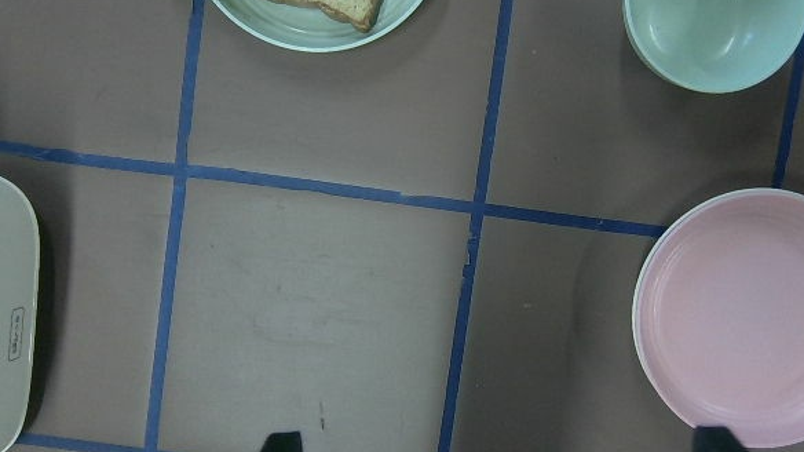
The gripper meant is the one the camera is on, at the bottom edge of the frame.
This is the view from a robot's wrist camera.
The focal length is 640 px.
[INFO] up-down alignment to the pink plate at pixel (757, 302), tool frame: down by 5.4 cm
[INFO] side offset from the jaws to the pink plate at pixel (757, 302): right by 24.7 cm
